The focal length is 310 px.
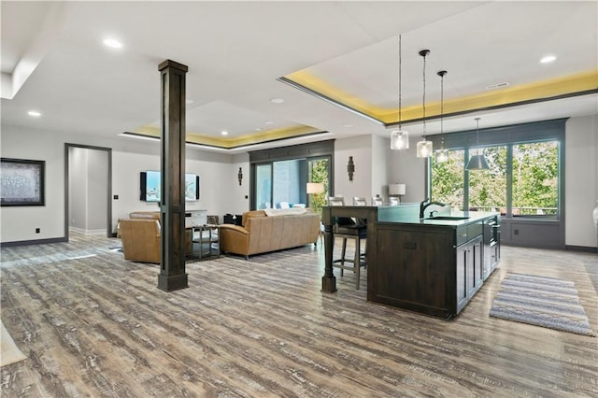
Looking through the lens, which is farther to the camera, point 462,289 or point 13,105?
point 13,105

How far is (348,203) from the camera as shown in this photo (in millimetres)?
8320

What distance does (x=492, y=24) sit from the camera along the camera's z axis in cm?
335

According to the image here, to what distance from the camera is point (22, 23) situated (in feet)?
10.8

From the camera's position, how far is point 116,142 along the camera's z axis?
845 centimetres

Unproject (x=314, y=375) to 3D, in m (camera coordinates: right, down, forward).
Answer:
(0.10, 1.09, 1.92)

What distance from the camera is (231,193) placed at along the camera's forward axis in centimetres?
1147

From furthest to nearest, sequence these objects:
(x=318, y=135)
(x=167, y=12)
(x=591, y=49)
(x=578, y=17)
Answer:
(x=318, y=135), (x=591, y=49), (x=578, y=17), (x=167, y=12)

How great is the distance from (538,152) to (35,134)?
11210 millimetres

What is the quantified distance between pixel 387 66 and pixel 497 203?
4638mm

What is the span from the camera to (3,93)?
15.4 feet

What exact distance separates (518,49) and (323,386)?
454 cm

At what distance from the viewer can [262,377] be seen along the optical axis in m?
1.89

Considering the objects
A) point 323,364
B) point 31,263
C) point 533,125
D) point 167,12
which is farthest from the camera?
point 533,125

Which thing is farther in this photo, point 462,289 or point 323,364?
point 462,289

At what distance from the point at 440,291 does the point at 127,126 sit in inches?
278

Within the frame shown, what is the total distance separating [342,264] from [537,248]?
509 cm

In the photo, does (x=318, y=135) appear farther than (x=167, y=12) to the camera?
Yes

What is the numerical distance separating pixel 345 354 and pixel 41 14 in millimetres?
4331

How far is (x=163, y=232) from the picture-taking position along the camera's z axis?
3.73m

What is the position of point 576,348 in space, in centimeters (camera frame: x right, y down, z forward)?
(204, 110, 227)

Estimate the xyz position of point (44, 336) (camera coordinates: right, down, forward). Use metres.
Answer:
(-2.01, 1.09, 2.44)

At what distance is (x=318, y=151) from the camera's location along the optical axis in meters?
8.93
